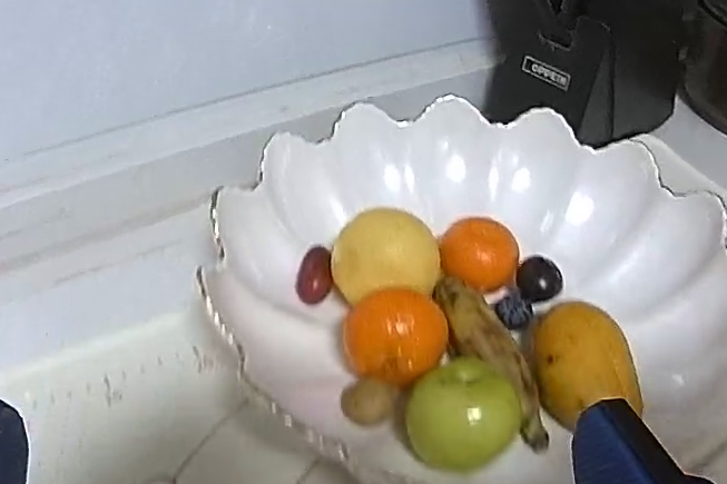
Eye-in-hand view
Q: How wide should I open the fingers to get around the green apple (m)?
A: Around 0.047 meters
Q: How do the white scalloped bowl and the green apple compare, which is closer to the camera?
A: The green apple
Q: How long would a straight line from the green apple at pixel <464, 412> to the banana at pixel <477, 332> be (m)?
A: Around 0.060 meters
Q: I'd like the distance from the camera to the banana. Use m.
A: Around 0.312 meters
